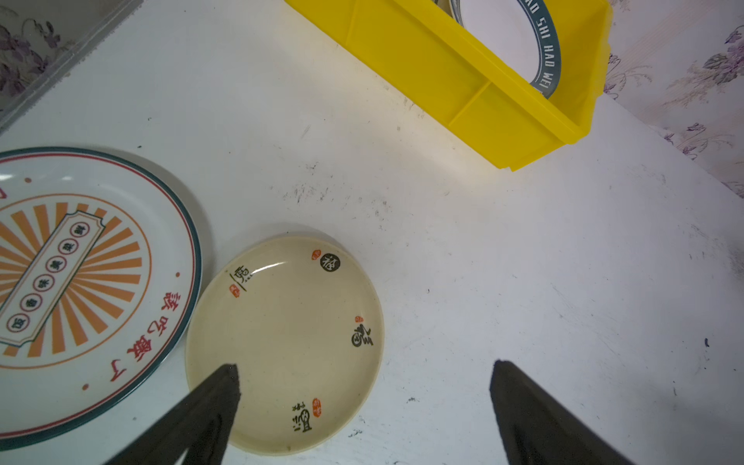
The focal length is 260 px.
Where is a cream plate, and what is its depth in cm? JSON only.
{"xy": [288, 315], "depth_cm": 22.3}
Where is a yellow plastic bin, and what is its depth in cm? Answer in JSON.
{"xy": [401, 36], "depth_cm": 25.8}
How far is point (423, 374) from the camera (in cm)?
24.9
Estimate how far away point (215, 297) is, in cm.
20.3
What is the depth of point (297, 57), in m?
0.29
